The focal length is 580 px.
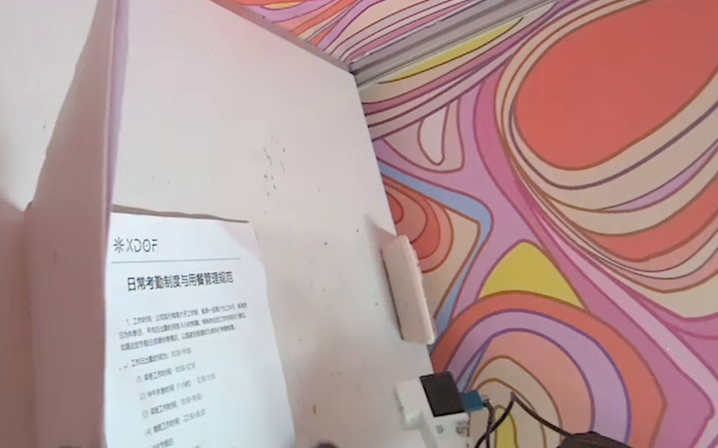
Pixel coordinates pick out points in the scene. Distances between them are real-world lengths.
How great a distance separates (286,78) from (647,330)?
49.2cm

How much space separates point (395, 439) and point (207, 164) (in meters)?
0.358

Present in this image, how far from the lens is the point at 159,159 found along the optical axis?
1.387 ft

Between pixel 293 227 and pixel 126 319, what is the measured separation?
0.840 feet

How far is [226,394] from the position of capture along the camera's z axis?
1.412 feet

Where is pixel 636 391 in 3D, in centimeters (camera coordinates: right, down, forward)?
(29.5, 17.2, 80.1)

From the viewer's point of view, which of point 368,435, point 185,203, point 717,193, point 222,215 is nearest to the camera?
point 185,203

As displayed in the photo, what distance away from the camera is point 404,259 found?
73.5cm

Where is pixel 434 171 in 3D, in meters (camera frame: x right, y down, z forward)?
(0.097, -0.075, 0.900)

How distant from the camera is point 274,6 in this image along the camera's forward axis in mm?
684

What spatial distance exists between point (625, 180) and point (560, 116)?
102 mm

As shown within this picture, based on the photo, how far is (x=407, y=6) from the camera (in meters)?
0.806

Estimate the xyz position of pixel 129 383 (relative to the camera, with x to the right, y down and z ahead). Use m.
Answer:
(-0.143, 0.095, 0.347)

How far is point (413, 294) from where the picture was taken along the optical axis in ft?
2.391

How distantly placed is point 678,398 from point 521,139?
317mm

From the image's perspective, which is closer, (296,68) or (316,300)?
(316,300)

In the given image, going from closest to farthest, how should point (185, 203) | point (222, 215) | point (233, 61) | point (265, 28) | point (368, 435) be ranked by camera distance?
point (185, 203) < point (222, 215) < point (233, 61) < point (368, 435) < point (265, 28)

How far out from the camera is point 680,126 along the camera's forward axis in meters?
0.789

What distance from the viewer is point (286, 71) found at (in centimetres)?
67.2

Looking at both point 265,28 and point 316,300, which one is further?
point 265,28

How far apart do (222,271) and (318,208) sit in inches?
8.03

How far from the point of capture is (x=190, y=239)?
43.6 centimetres

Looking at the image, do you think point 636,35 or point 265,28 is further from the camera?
point 636,35
